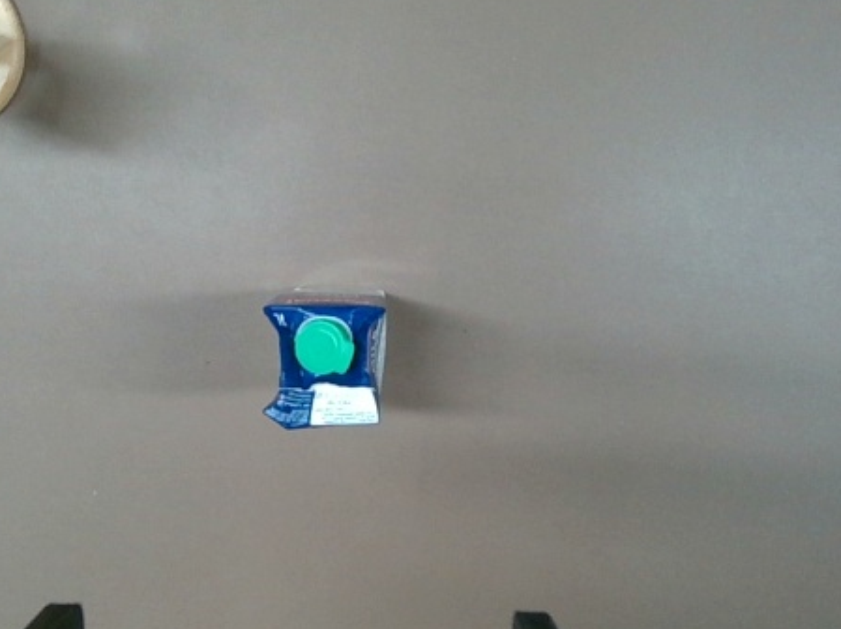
**Determine the physical width of the green cap at (324, 345). Give it in millimetres.**
About 34 mm, judging by the image.

**camera to the green cap at (324, 345) distance pls
Give it in millimetres.**
408 mm or so.

